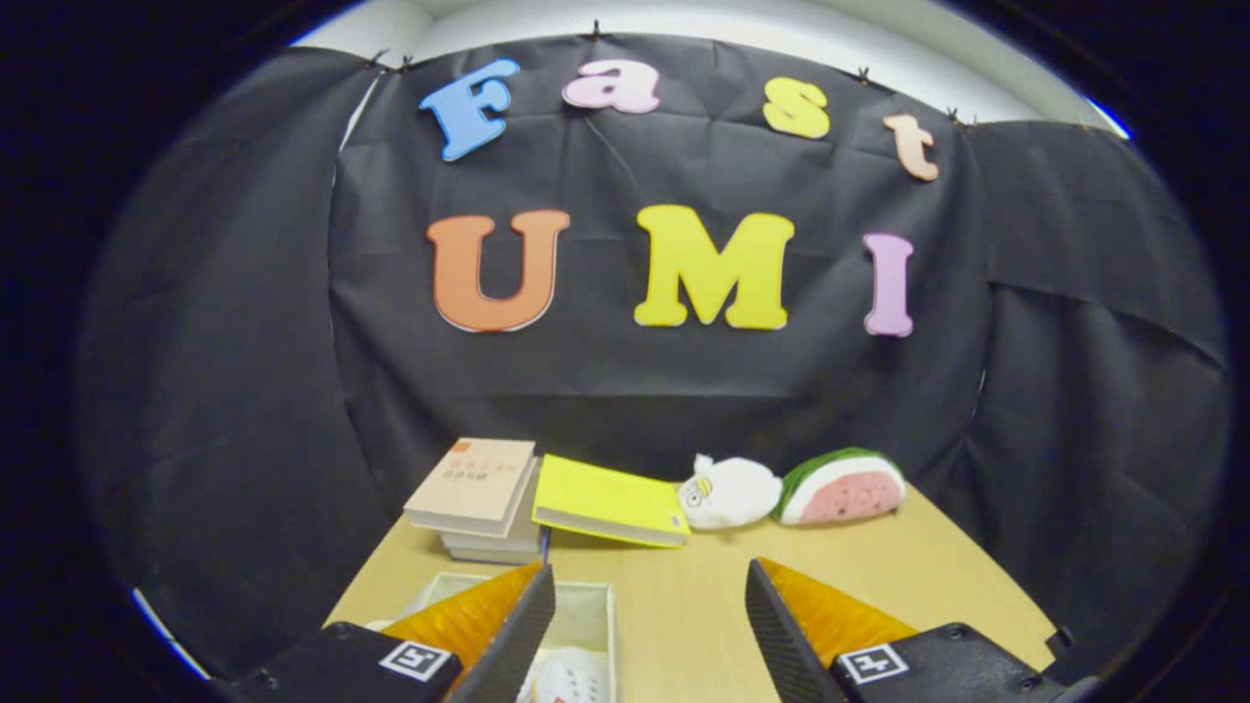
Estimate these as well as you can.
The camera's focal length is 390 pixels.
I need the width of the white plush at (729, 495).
18.1 centimetres.

